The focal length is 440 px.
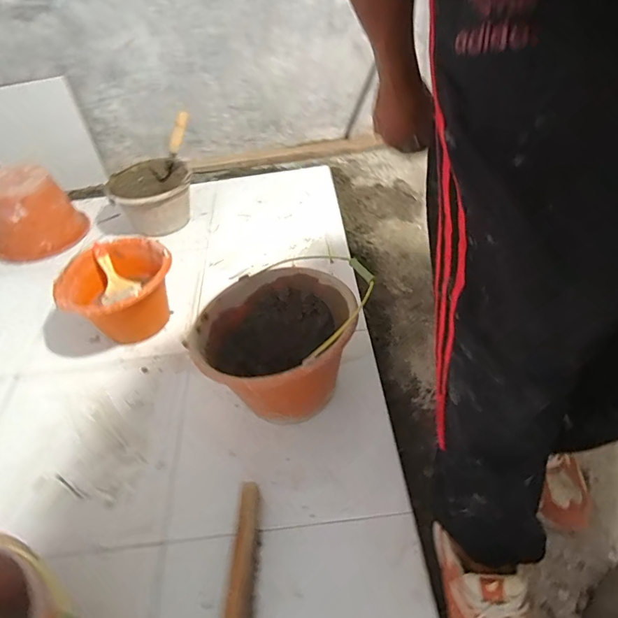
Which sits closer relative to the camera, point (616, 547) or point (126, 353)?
point (616, 547)

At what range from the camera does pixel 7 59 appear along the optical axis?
160.1 centimetres

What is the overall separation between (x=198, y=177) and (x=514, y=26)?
65.20 inches

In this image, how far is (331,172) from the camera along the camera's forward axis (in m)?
1.54

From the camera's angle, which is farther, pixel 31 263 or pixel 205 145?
pixel 205 145

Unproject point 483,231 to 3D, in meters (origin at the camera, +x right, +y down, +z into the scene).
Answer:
(0.158, -0.070, 0.397)

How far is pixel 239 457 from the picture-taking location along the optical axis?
2.602 feet

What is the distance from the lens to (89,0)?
1489 millimetres

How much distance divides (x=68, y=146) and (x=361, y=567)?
1.93m

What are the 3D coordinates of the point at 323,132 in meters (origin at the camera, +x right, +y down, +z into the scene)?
(0.060, -0.741, 1.840)

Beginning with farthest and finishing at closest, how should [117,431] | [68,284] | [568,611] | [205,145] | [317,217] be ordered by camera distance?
1. [205,145]
2. [317,217]
3. [68,284]
4. [117,431]
5. [568,611]

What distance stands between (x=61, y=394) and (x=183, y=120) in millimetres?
834

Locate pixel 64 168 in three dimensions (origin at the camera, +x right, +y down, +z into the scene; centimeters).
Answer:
(-103.0, -59.4, 185.0)

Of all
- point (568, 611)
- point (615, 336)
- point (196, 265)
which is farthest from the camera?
point (196, 265)

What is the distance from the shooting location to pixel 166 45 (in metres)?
1.56

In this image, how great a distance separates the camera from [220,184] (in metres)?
1.56

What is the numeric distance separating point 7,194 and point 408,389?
1.24 meters

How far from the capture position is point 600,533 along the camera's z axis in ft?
2.22

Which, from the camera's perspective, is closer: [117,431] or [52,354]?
[117,431]

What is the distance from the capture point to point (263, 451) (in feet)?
2.62

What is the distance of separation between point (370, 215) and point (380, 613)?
1094 mm

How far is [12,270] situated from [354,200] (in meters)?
1.10

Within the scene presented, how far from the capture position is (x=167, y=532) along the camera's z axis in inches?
28.19
